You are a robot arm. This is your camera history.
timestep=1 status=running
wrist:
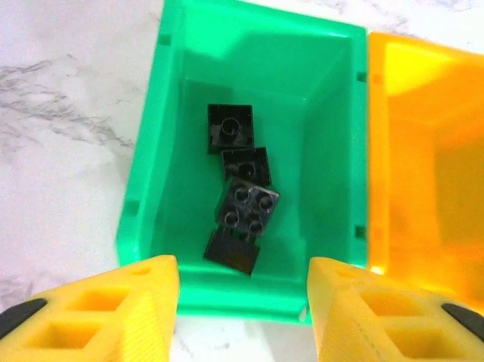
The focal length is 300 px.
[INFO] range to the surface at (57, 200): 203 mm
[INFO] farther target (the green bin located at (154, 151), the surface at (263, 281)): The surface at (263, 281)
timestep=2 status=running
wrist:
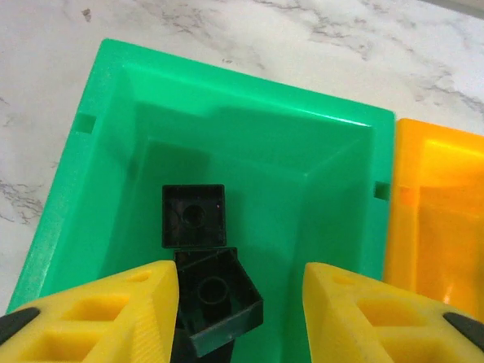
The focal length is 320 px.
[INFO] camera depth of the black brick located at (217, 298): 141 mm
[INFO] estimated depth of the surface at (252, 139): 161 mm
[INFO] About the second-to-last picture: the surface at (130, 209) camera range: 135 mm
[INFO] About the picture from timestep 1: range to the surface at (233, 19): 171 mm
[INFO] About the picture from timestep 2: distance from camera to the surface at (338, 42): 229 mm
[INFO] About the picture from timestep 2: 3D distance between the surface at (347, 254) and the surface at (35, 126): 183 mm
